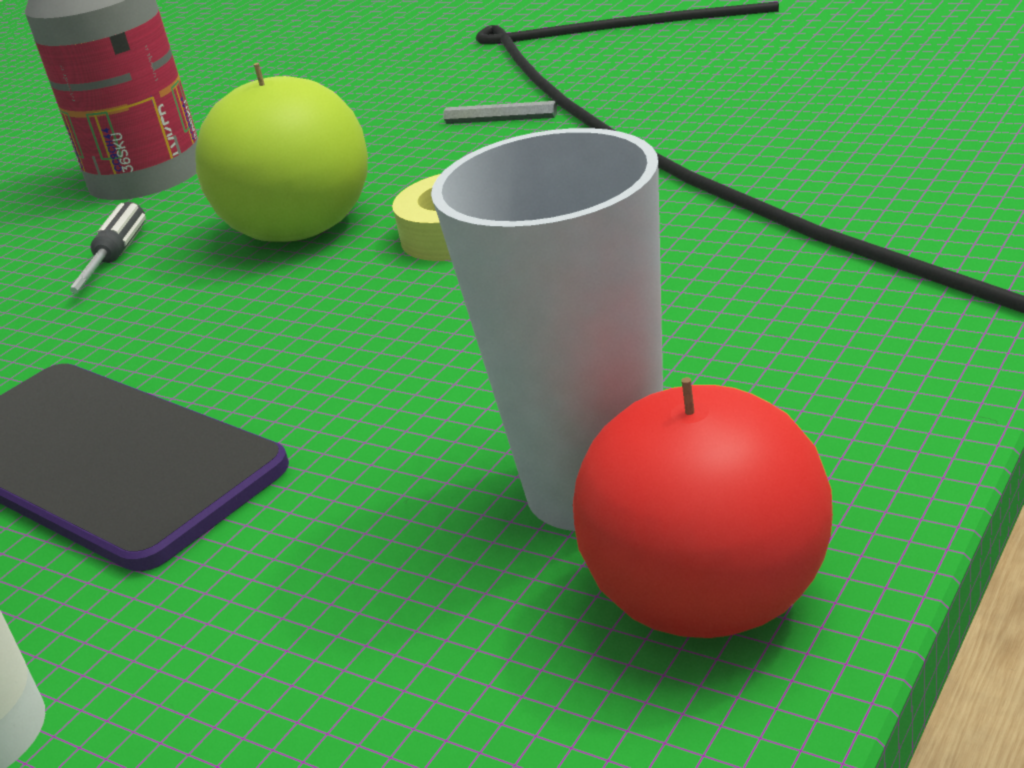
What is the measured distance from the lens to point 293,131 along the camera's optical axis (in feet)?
1.986

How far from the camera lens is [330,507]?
0.463 meters

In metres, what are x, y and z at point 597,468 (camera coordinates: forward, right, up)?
(0.362, 0.023, -0.022)

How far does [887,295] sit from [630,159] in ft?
0.537

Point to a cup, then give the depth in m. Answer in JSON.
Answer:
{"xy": [559, 290], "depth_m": 0.374}

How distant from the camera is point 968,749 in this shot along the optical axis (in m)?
1.307

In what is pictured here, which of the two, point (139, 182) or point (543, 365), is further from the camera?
point (139, 182)

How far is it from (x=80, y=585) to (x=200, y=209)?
0.302 metres

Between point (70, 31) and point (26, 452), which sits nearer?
point (26, 452)

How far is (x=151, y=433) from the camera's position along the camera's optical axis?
50.7cm

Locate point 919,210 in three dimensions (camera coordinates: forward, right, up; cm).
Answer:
(57.4, 17.2, 7.3)

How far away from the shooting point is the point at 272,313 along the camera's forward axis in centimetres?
59.2

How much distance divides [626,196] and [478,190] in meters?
0.062

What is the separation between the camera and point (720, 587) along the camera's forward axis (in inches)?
13.59

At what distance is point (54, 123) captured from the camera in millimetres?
868

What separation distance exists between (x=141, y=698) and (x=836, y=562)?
0.207m

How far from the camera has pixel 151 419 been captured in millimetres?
516

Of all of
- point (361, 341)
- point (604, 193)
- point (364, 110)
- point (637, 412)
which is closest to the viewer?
point (637, 412)
